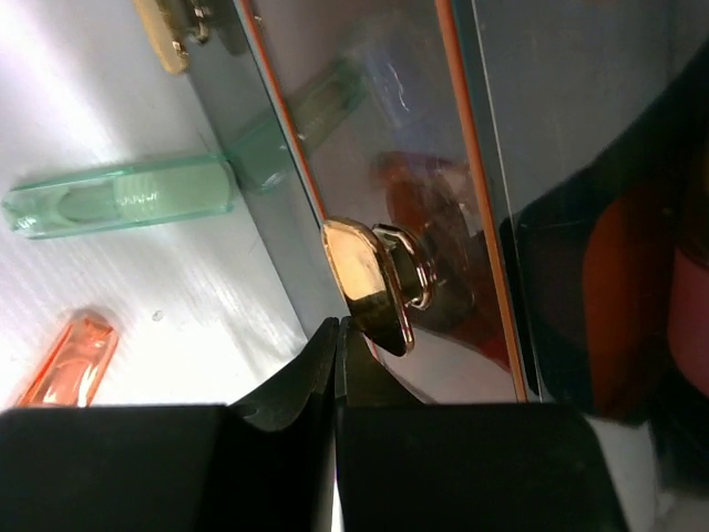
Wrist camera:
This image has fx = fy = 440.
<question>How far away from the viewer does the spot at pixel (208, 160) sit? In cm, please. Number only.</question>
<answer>19.6</answer>
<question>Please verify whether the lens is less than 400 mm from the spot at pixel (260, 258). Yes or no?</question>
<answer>Yes.</answer>
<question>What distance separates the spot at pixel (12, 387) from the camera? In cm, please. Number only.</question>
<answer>17.7</answer>
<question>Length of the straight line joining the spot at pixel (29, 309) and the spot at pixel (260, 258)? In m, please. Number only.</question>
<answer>0.099</answer>
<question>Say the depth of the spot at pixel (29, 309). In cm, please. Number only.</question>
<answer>17.4</answer>
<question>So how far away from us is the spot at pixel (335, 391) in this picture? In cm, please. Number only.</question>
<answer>8.6</answer>
